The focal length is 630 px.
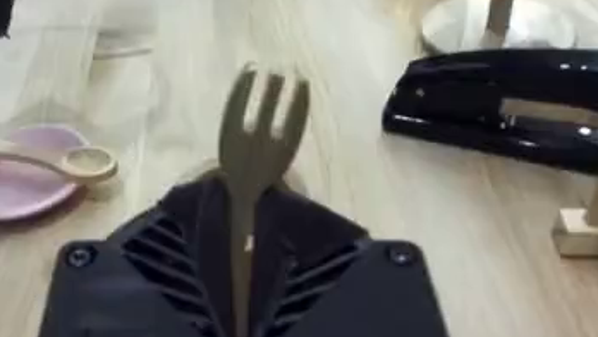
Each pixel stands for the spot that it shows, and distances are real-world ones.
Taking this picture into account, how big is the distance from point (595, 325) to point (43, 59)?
0.39 m

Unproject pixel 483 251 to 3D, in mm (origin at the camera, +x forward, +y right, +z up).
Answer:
(306, 86, -39)

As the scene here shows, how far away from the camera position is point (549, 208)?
32.6 cm

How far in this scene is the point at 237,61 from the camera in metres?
0.44

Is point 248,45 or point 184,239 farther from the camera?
point 248,45

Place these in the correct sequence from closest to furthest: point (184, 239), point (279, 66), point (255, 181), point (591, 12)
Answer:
point (184, 239) < point (255, 181) < point (279, 66) < point (591, 12)

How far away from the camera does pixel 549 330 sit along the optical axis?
10.76 inches

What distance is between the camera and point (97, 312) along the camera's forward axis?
12.2 centimetres

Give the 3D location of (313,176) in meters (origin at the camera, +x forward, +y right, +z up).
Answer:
(0.349, 0.007, -0.004)

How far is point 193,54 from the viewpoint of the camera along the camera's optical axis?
45.1 cm

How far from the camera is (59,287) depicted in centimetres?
12.7

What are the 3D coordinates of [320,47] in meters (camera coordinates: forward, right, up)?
(0.450, 0.014, 0.086)

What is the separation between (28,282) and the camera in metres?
0.29

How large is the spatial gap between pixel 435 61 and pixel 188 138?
149mm

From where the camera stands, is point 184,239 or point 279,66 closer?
point 184,239

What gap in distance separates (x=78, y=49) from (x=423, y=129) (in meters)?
0.26

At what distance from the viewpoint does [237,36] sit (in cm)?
46.7

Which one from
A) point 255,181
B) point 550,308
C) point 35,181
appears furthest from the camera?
point 35,181

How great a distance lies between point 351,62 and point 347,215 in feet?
0.48

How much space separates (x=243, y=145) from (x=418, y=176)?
0.18 metres

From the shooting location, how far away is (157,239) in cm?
15.2

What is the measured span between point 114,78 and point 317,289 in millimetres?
335

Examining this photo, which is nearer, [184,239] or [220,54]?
[184,239]
